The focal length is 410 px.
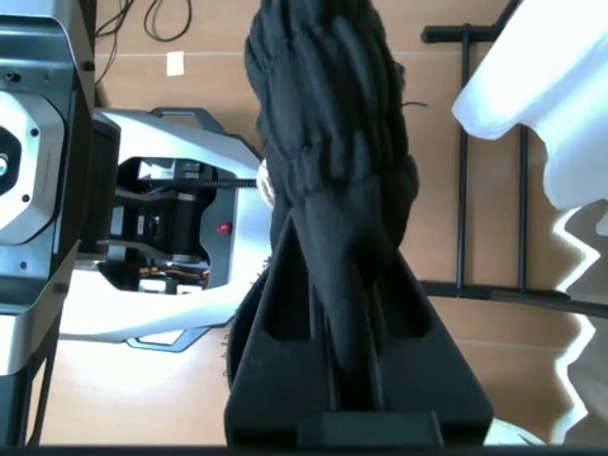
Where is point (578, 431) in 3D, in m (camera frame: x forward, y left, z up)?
(1.022, -0.690, -0.512)

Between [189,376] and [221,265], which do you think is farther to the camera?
[189,376]

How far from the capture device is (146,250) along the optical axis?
0.949 m

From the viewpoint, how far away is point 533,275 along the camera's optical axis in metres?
1.107

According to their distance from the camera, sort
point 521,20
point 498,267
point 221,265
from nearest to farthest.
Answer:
point 521,20 → point 221,265 → point 498,267

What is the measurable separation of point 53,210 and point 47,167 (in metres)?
0.040

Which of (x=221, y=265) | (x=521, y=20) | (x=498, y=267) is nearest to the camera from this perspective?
(x=521, y=20)

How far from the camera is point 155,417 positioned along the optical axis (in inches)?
46.74

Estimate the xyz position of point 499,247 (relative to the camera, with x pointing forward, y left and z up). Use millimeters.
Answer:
(1123, -537, -53)

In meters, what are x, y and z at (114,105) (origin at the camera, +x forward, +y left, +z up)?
(1.283, 0.601, 0.389)

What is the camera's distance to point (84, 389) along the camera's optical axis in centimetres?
121.2

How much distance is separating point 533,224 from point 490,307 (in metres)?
0.255

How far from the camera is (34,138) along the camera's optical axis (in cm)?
36.6

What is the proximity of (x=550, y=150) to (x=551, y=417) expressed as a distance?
2.392 feet

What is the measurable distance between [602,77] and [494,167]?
0.561 meters

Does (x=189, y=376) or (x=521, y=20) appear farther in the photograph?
(x=189, y=376)

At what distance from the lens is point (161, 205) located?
1.007 m

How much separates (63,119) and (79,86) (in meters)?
0.037

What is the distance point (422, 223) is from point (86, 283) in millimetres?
888

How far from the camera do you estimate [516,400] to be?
1093mm

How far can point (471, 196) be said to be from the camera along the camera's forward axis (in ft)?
3.747

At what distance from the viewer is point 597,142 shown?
2.137ft
